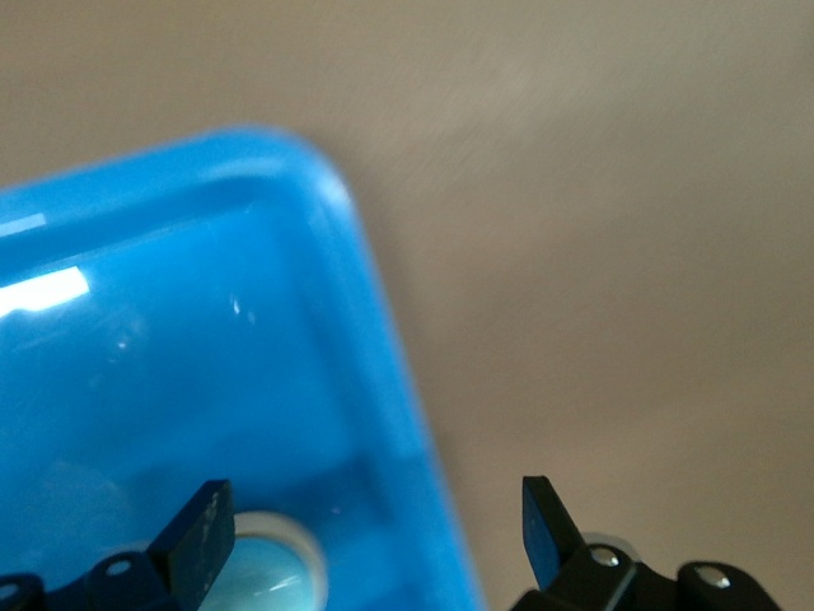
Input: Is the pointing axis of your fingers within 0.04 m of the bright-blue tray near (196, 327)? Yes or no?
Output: no
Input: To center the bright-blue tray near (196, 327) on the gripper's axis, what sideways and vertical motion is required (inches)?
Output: Move the gripper 2.9 in to the left and 1.9 in up.
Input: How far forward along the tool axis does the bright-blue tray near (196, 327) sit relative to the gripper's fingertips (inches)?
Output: The bright-blue tray near (196, 327): 1.5 in.
